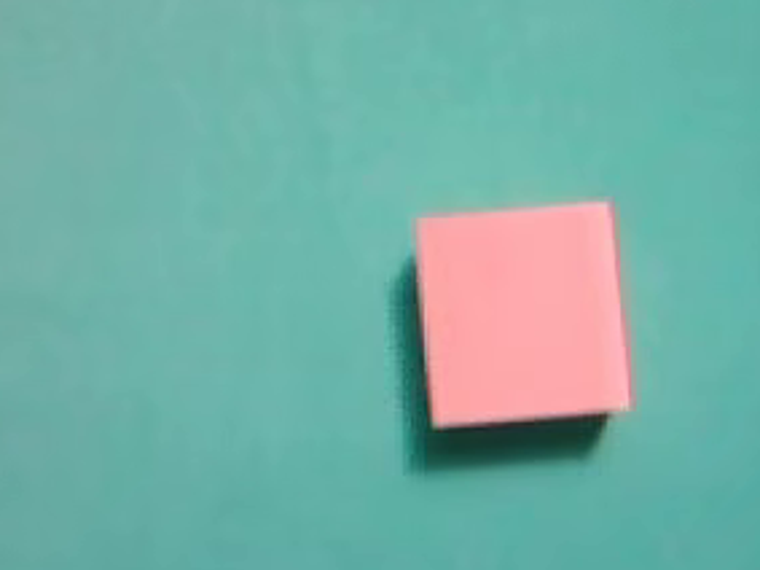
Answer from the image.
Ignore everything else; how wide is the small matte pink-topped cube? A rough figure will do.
3 cm

